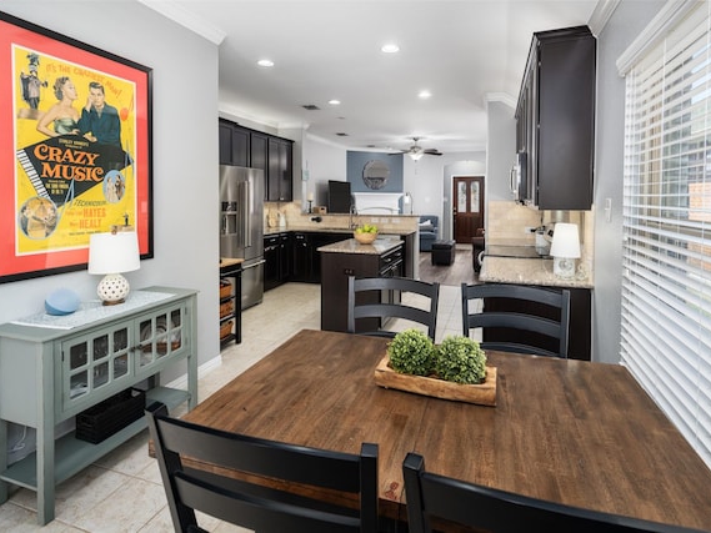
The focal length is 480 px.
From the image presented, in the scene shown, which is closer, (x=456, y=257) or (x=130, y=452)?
(x=130, y=452)

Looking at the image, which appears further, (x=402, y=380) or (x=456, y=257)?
(x=456, y=257)

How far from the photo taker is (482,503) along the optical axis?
0.65 meters

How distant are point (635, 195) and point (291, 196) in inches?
249

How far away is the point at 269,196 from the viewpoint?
7387mm

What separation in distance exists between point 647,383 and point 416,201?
11.2 meters

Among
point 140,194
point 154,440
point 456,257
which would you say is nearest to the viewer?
point 154,440

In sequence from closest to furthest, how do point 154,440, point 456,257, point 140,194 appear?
point 154,440
point 140,194
point 456,257

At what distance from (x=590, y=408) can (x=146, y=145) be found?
2.75m

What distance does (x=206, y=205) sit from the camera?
11.7ft

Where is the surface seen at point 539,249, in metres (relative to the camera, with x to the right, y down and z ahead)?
(1.75, -0.17, 4.51)

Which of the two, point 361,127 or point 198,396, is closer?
point 198,396

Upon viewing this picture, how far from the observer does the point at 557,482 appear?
96 centimetres

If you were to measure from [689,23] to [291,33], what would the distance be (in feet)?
8.83

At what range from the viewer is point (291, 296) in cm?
678

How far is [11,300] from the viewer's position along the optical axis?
2.21m

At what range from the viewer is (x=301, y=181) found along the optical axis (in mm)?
8137

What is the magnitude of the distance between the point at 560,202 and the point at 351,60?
233 centimetres

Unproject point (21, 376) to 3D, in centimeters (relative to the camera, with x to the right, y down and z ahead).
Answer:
(-140, 46, 204)

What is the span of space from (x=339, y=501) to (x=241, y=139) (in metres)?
6.01

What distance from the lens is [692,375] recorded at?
63.4 inches

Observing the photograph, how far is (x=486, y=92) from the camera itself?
551 cm

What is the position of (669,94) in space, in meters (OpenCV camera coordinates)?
(1.24, -0.68, 1.87)
